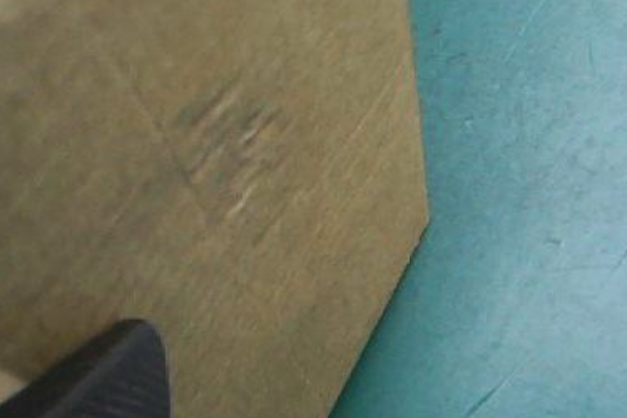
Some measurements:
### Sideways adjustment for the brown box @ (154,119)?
3.5 cm to the left

